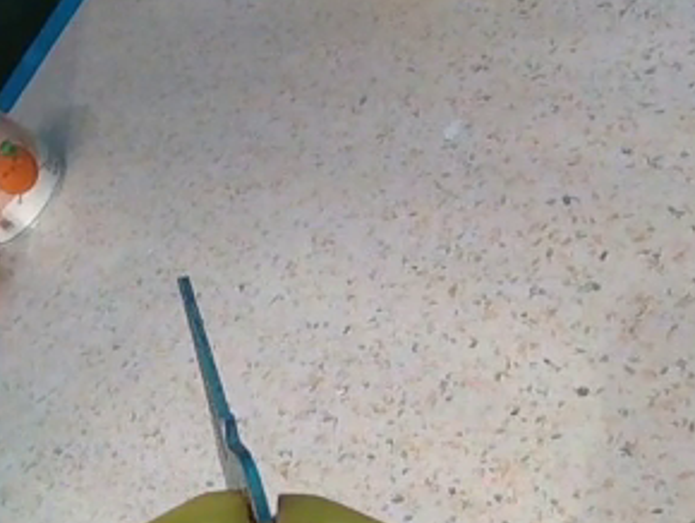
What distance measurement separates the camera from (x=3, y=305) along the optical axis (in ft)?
1.83

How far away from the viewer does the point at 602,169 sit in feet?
1.11

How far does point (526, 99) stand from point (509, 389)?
125 millimetres

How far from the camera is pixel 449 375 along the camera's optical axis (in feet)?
1.10

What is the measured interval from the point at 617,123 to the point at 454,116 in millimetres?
76

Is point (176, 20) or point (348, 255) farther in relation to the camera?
point (176, 20)

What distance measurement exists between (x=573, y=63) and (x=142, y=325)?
23.5cm

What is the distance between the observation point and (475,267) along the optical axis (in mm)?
352

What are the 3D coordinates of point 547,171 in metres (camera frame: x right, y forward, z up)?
(0.073, 0.354, 0.034)

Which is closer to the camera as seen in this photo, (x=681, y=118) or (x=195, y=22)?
(x=681, y=118)

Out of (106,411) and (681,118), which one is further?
(106,411)

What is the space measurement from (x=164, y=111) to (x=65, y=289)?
12.4 centimetres

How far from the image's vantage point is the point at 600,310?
1.021 ft

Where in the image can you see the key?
(219, 397)

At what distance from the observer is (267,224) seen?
1.449 feet

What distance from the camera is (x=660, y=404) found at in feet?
0.93

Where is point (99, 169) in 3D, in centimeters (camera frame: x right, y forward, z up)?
(-15.6, 57.4, 5.8)

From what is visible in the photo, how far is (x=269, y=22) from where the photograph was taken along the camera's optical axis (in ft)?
1.77
